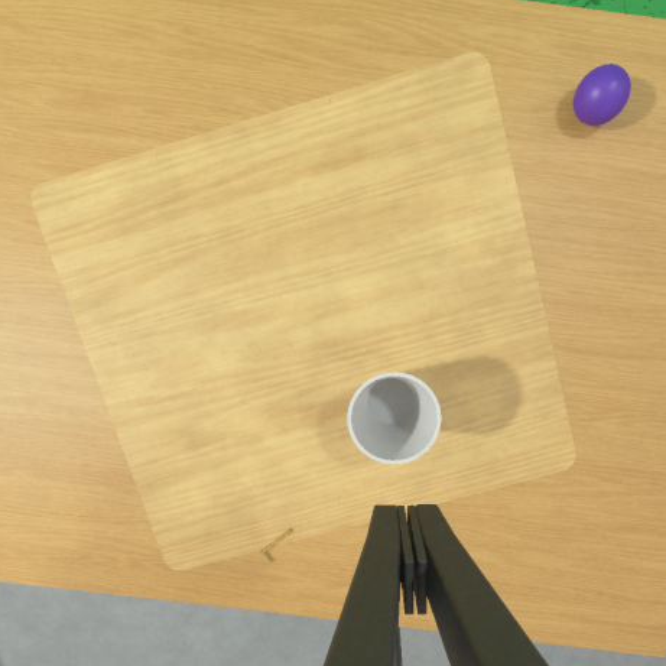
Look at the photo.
1. Determine the lateral and vertical displacement of the end effector required to align it with the ball in the gripper frame.
A) right by 17.4 cm, up by 24.5 cm B) left by 17.4 cm, down by 24.5 cm C) left by 17.4 cm, up by 24.5 cm D) right by 17.4 cm, down by 24.5 cm
A
2. How far does the camera sit from the hex key?
A) 41.2 cm B) 26.7 cm
A
3. L/R offset to the hex key from the tips?
A) left by 11.2 cm B) right by 11.2 cm
A
4. What is the forward (approach-axis) distance from the jaw tips to the cup?
A) 12.6 cm B) 6.0 cm C) 2.9 cm D) 26.3 cm
D
5. Straight-line distance, gripper fingertips to the surface at (617, 478)?
A) 71.6 cm B) 18.7 cm C) 36.6 cm D) 140.0 cm
C
6. How far does the surface at (372, 129) sit from the gripper fingertips?
A) 4.2 cm B) 8.5 cm C) 36.1 cm D) 17.6 cm
C
7. Going 10 cm along the direction the fingers point: short of the ball still?
A) No B) Yes
B
8. How far should the hand move laterally to line up with the surface at (539, 260)?
A) right by 14.7 cm B) left by 14.7 cm
A
